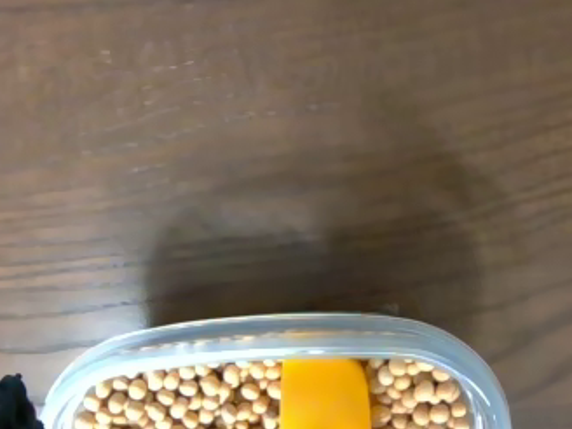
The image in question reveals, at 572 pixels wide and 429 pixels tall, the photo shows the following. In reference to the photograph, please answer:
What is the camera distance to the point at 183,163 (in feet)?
0.807

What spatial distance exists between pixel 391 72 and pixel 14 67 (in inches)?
6.30

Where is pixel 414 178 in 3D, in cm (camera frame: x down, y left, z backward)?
(-1.5, -5.5, -24.3)

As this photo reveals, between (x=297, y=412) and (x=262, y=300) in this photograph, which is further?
(x=262, y=300)

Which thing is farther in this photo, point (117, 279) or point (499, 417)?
point (117, 279)

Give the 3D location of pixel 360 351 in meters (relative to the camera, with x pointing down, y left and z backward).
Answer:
(0.044, -0.024, -0.182)

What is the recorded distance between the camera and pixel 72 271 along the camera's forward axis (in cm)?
25.7

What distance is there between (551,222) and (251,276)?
0.134m

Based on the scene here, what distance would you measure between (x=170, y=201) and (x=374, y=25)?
0.115 m

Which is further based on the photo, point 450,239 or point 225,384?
point 450,239

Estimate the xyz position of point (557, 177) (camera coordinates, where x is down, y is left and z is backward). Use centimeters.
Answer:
(-1.6, -11.7, -24.0)

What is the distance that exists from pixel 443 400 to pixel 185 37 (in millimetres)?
174

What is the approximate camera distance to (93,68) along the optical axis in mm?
241

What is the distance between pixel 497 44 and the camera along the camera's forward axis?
233 millimetres

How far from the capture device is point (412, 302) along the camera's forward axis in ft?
0.828

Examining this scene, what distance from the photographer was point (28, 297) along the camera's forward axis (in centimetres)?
26.0

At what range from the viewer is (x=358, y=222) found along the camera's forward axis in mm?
247

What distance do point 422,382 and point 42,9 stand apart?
212 mm

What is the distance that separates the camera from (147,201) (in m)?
0.250

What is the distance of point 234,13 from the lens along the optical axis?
23.5 cm
